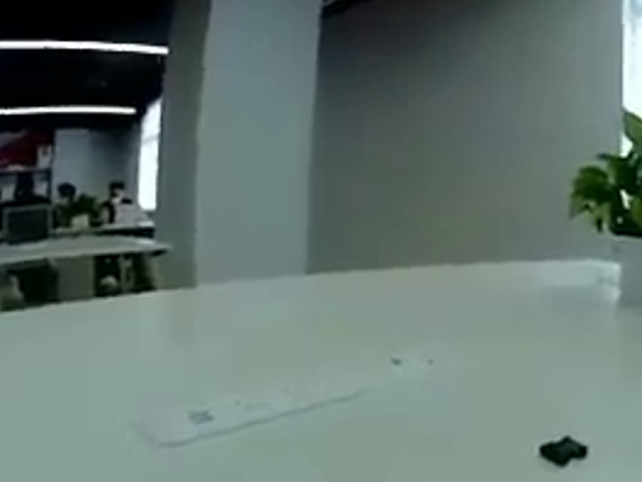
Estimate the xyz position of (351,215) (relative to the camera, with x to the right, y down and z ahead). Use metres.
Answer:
(0.201, -0.171, 3.470)

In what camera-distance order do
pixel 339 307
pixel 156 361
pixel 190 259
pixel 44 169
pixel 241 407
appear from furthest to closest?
pixel 44 169 → pixel 190 259 → pixel 339 307 → pixel 156 361 → pixel 241 407

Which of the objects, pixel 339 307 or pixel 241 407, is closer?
pixel 241 407

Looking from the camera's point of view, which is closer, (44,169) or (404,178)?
(404,178)

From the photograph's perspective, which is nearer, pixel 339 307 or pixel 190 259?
pixel 339 307

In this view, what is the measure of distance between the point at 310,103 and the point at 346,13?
1205mm

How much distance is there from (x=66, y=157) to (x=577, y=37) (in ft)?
17.827

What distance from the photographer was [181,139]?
2621 millimetres

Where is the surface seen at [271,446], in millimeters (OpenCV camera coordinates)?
(-35, 128, 308)

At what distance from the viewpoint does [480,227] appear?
2.692 metres

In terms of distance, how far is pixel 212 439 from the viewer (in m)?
0.318

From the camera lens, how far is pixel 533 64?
2.428 meters

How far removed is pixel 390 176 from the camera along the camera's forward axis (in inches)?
126.11

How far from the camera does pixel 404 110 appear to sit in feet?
10.207

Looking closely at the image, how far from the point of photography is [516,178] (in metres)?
2.512

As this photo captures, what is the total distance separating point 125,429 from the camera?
32.7cm

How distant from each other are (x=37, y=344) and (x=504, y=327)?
587mm

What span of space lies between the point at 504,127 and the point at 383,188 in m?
0.933

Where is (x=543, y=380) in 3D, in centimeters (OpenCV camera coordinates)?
(19.9, 12.4, 41.9)

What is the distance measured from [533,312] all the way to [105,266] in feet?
13.877

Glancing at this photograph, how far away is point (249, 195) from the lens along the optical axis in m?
2.646

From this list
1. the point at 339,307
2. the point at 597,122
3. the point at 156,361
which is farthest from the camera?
the point at 597,122

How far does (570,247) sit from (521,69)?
98.6 cm
